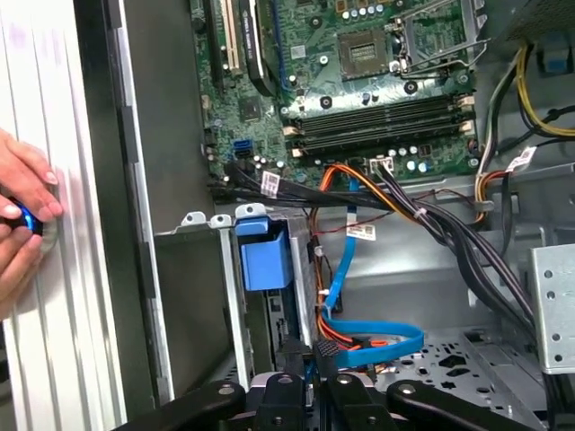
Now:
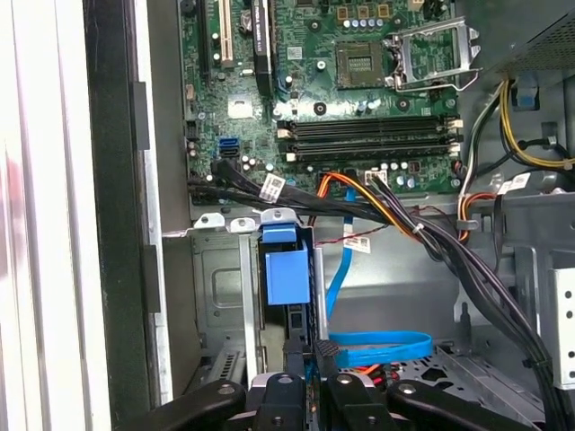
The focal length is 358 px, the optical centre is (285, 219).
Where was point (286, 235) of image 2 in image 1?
[257, 228]
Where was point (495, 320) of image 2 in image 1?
[491, 303]
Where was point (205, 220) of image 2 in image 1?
[190, 218]
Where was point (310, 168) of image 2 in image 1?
[317, 161]
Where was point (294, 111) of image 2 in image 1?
[301, 108]
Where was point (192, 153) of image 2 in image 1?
[210, 158]
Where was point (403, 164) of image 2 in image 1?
[412, 149]
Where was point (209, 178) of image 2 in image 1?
[226, 179]
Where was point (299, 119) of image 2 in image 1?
[306, 115]
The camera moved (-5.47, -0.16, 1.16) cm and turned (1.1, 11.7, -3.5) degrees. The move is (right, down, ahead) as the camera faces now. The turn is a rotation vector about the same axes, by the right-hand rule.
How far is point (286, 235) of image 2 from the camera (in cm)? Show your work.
In image 1: (257, 228)
Lens distortion: small
Corrected for the turn = (257, 228) rotated by (-1.1, -11.7, 3.5) degrees = (180, 231)
Parallax in x = 180 - 286 = -106 px
Pixels from centre = 180 - 285 = -105 px
Depth = (focal length · move right - pixels from centre · move ahead) / parallax = (358 · (-5.47) - (-105) · 1.16) / (-106) = (-1958.26 - (-121.8)) / (-106) = -1836.46 / (-106) = 17.3 cm
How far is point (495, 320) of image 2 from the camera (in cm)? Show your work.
In image 1: (491, 303)
Lens distortion: small
Corrected for the turn = (491, 303) rotated by (-1.1, -11.7, 3.5) degrees = (399, 312)
Parallax in x = 399 - 495 = -96 px
Pixels from centre = 399 - 285 = 114 px
Depth = (focal length · move right - pixels from centre · move ahead) / parallax = (358 · (-5.47) - 114 · 1.16) / (-96) = (-1958.26 - 132.24) / (-96) = -2090.5 / (-96) = 21.8 cm
